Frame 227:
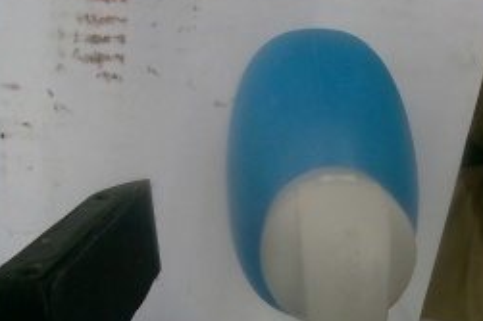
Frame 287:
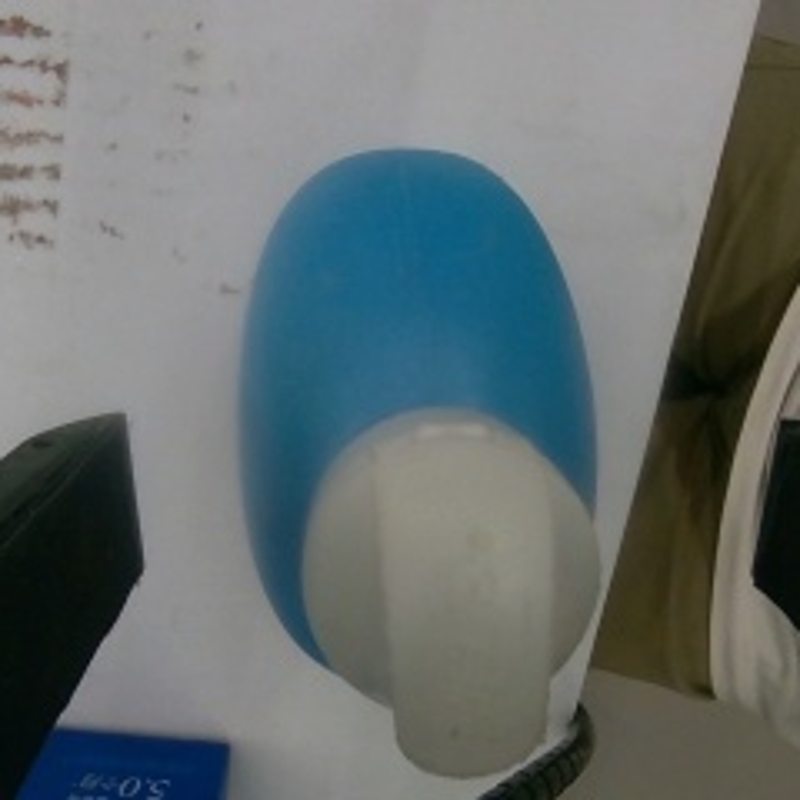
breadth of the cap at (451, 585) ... 33 mm.
